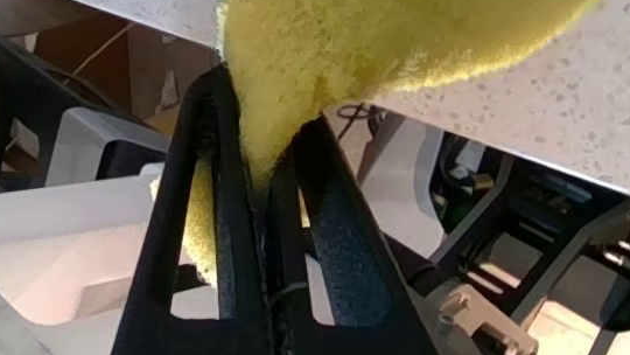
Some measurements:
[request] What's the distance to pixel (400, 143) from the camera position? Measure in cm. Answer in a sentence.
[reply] In this image, the depth of pixel (400, 143) is roughly 124 centimetres.
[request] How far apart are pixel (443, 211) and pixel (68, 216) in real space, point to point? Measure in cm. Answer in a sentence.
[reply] A straight line from pixel (443, 211) to pixel (68, 216) would be 86 centimetres long.
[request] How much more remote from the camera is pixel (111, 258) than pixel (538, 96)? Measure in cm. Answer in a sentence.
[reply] The distance from the camera to pixel (111, 258) minus the distance to pixel (538, 96) comes out to 12 centimetres.
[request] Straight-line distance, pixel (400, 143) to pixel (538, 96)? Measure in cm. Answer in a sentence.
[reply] The direct distance between pixel (400, 143) and pixel (538, 96) works out to 93 centimetres.
